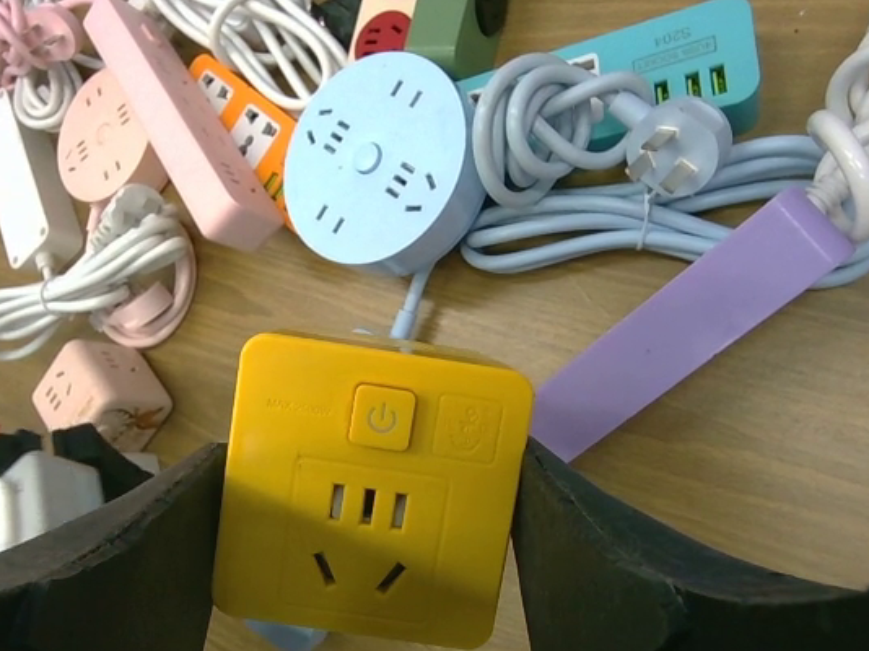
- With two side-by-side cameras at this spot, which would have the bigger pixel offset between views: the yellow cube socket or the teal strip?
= the yellow cube socket
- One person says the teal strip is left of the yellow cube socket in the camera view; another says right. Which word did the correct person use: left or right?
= right
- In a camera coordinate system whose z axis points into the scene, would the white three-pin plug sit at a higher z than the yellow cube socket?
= yes
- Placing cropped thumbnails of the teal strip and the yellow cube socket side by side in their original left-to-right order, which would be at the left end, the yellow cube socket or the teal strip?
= the yellow cube socket
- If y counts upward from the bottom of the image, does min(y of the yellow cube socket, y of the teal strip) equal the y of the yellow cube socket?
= yes
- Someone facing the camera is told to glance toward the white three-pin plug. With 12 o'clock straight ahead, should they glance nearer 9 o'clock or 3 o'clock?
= 9 o'clock
